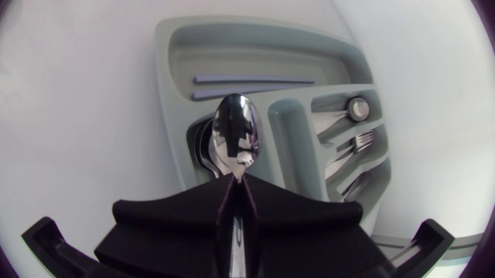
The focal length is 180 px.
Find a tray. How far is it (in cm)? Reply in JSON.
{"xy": [206, 45], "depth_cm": 16.2}
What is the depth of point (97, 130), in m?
0.111
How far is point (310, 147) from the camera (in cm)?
15.6
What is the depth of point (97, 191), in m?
0.103
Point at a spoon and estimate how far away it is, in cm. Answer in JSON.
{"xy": [237, 136], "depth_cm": 9.2}
